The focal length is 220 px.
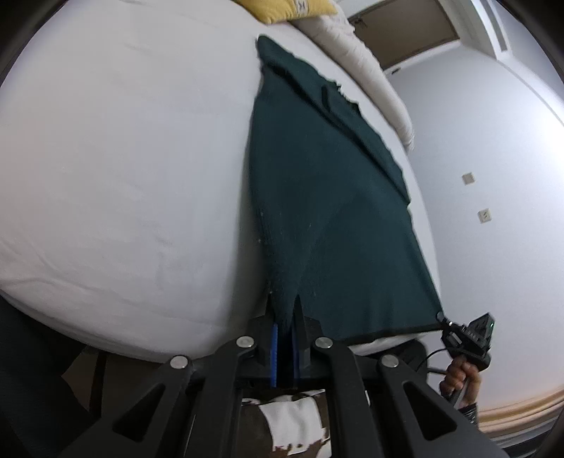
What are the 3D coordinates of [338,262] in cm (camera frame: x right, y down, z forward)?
(5.3, 1.9, 20.0)

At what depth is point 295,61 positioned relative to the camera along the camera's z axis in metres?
0.30

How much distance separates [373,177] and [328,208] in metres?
0.20

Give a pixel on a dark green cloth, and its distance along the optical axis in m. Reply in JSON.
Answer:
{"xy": [317, 211], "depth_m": 0.195}

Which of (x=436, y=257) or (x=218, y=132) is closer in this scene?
(x=218, y=132)

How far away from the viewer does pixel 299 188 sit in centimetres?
19.0

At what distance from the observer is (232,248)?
5.23 inches

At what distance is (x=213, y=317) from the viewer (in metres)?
0.11

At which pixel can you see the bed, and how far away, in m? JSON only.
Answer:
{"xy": [123, 176], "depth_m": 0.092}

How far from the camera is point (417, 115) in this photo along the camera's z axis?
1590mm

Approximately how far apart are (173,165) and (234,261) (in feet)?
0.24

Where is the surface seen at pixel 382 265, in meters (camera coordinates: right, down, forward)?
(0.132, 0.030, 0.263)

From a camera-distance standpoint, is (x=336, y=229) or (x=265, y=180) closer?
(x=265, y=180)

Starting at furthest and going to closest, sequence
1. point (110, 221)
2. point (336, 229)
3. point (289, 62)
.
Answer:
point (289, 62)
point (336, 229)
point (110, 221)

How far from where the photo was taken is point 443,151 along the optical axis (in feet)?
4.35

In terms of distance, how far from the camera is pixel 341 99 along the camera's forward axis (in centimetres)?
39.4

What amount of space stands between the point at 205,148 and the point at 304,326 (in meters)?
0.13

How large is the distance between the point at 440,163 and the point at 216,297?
75.94 inches

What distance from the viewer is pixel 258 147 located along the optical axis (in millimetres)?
172
